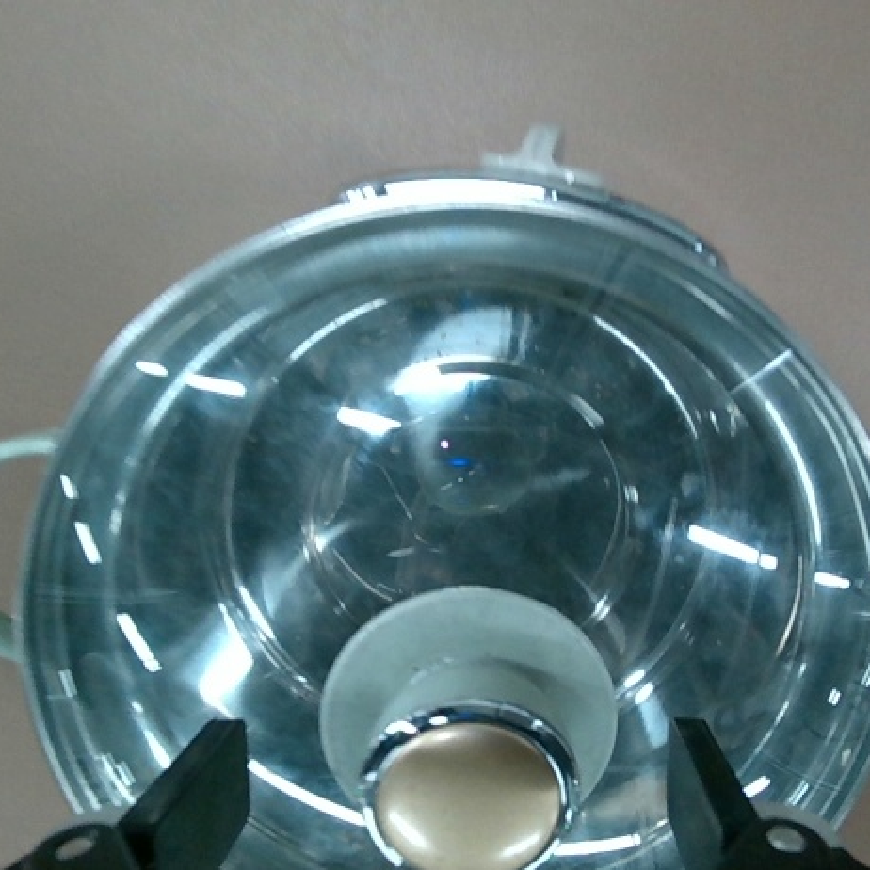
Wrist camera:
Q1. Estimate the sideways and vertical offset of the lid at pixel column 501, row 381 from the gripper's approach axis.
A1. Right 9 mm, up 81 mm

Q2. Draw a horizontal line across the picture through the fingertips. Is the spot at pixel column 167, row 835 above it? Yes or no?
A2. No

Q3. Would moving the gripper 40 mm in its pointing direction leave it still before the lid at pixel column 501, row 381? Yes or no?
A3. Yes

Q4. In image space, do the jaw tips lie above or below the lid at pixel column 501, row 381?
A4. Below

